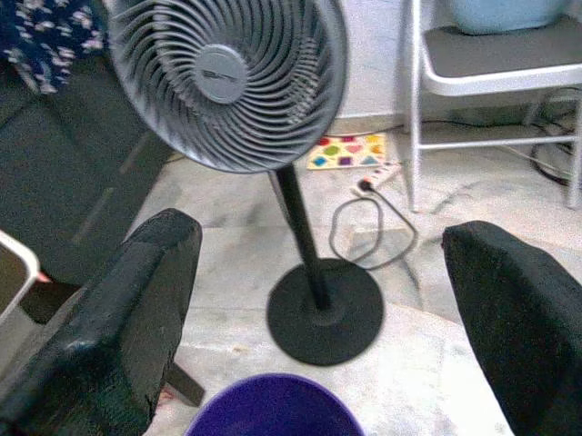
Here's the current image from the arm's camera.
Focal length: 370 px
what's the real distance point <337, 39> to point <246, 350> 29.4 inches.
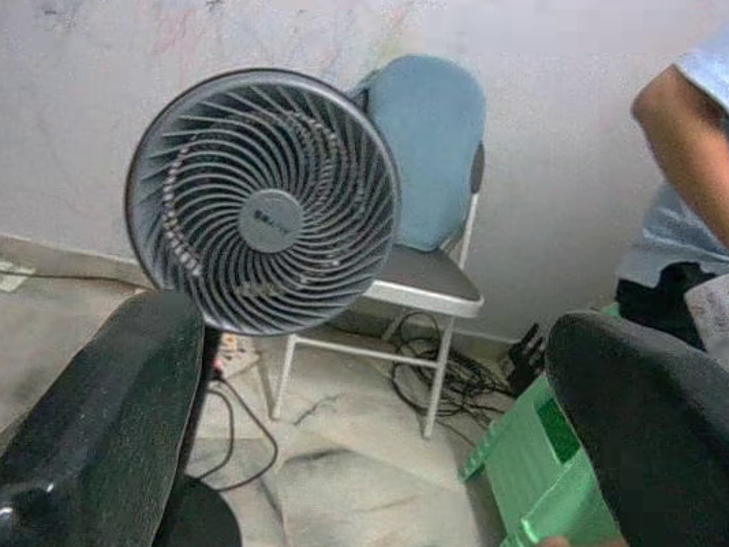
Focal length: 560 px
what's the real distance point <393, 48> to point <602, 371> 51.9 inches.
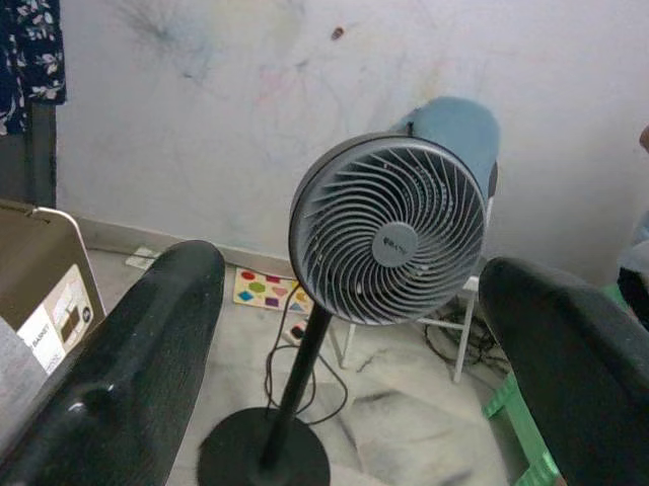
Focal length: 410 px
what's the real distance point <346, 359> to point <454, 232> 30.9 inches.
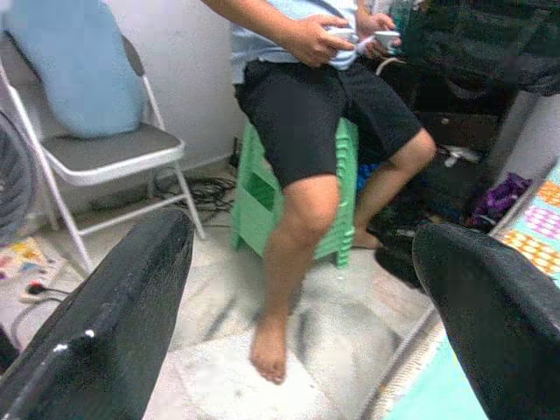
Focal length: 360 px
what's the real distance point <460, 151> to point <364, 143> 15.0 inches.
